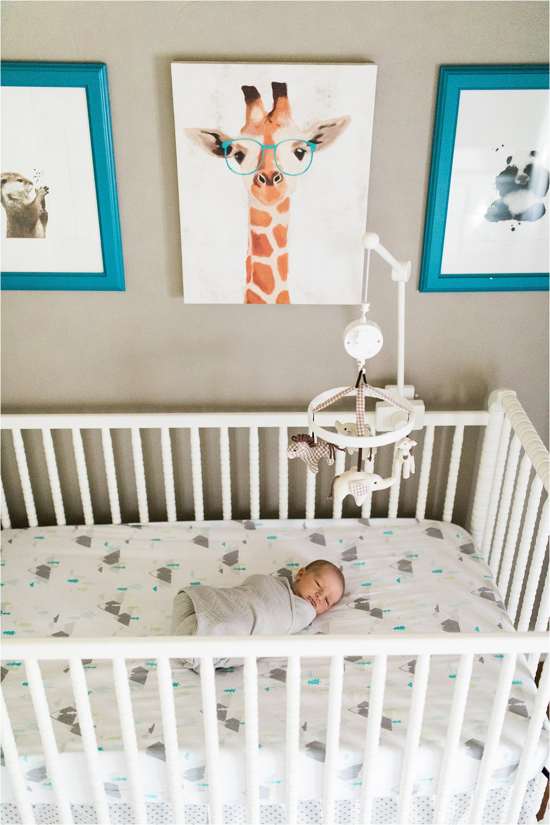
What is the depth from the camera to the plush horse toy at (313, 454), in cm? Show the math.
Edge pixels: (290, 438), (333, 462)
Actual span across the view ≈ 10.5 cm
Span in the image = √((333 - 290)² + (462 - 438)²) = 49 px
Focal length ≈ 620 px
Distance = focal length × actual span / span in the image = 620 × 10.5 / 49 = 132.9 cm
